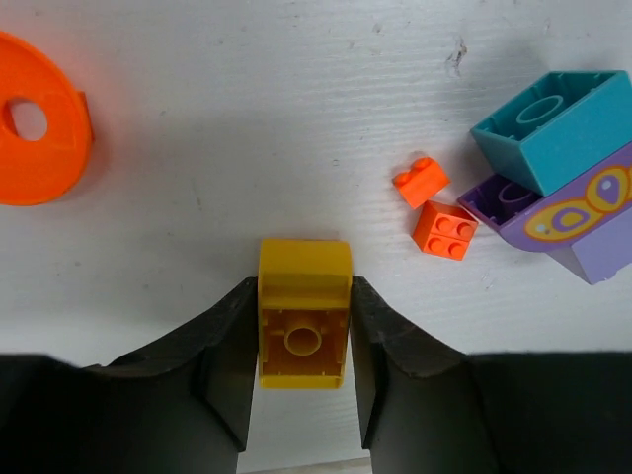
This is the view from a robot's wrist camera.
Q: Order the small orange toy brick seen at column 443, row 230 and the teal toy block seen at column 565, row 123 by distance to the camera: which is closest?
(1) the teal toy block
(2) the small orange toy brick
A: 1
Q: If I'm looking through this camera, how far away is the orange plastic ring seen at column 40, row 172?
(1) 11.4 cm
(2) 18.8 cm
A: 1
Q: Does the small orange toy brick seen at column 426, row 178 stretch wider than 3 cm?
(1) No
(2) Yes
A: 1
